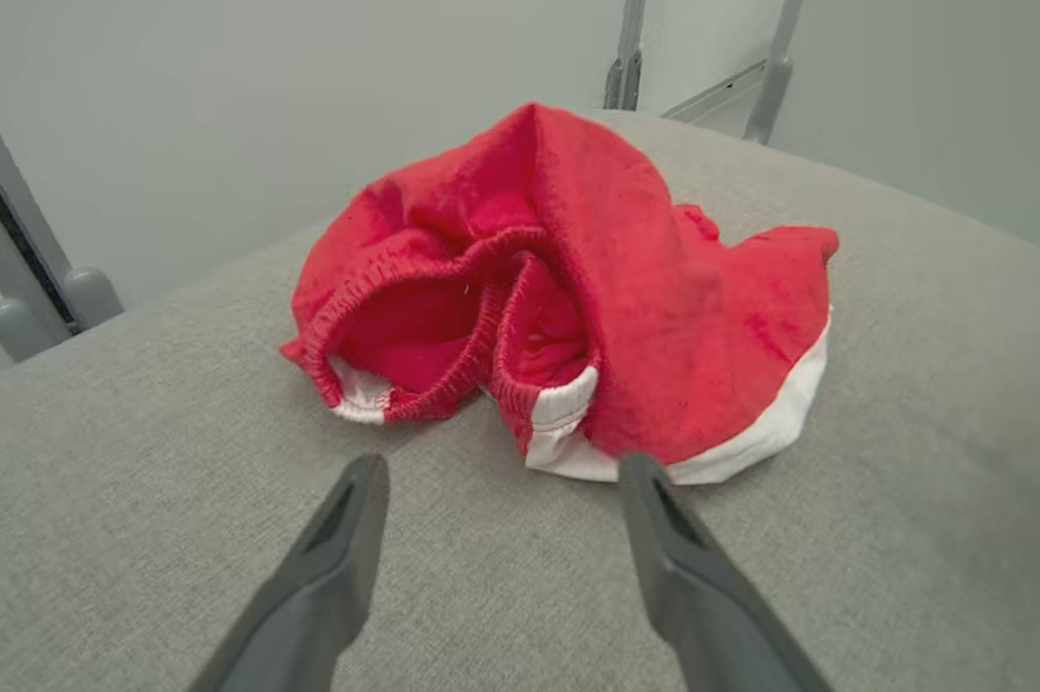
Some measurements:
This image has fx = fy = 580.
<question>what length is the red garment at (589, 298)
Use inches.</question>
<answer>About 8.8 inches, I think.</answer>
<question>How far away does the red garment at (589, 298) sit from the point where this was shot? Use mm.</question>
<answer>Roughly 189 millimetres from the viewpoint.</answer>
